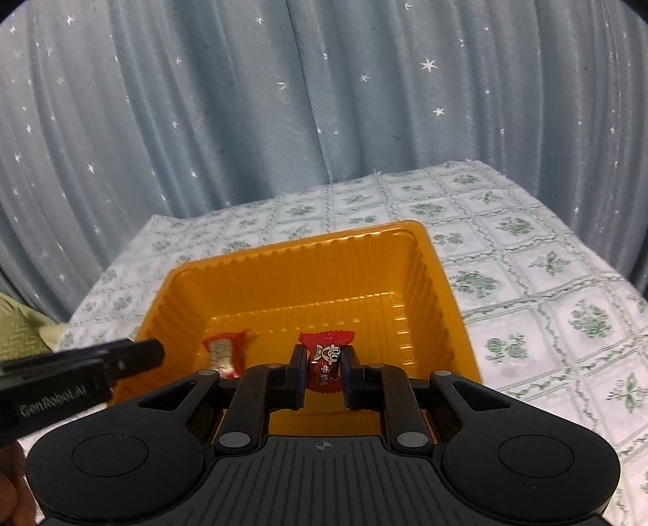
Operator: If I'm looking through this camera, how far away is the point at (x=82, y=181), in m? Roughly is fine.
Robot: about 0.59 meters
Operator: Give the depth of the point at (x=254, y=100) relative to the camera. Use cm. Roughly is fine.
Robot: about 50 centimeters
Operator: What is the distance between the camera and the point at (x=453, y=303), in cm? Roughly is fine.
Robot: about 20 centimeters
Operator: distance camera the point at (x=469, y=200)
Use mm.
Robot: about 422 millimeters
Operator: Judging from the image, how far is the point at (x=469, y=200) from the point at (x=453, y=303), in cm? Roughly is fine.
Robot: about 30 centimeters
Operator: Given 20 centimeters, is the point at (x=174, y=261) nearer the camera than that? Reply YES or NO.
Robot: NO
